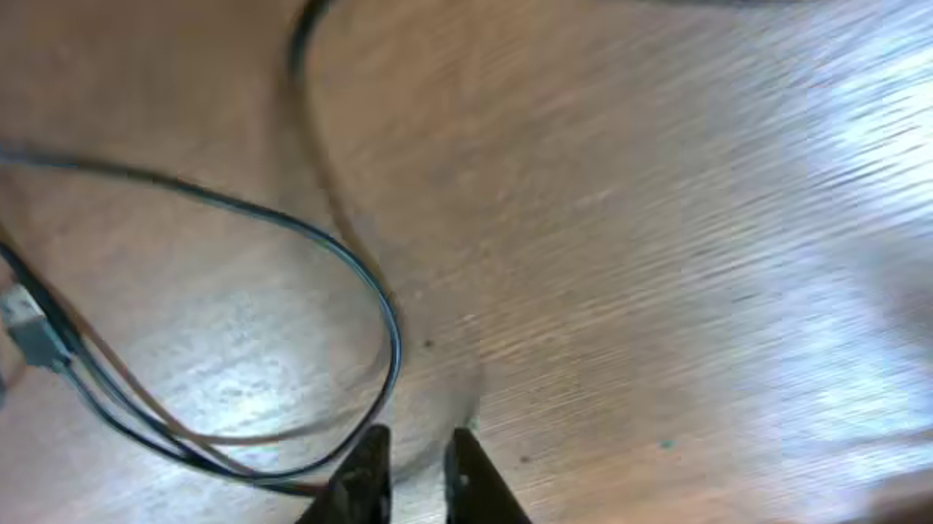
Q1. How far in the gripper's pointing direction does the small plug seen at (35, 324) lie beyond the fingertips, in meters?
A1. 0.086

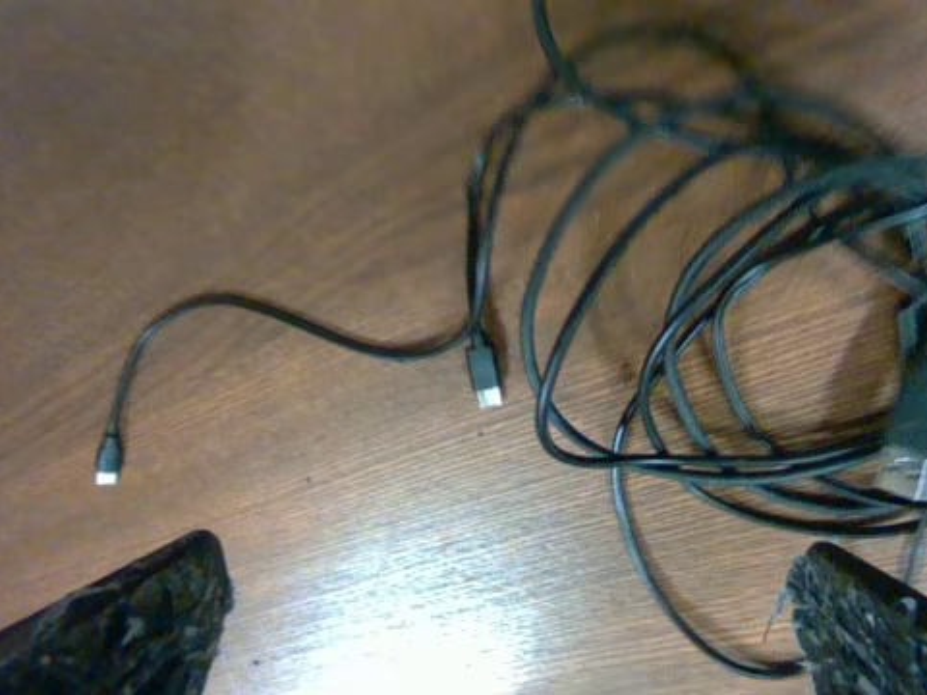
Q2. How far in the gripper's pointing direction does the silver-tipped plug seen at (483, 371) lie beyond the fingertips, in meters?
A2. 0.122

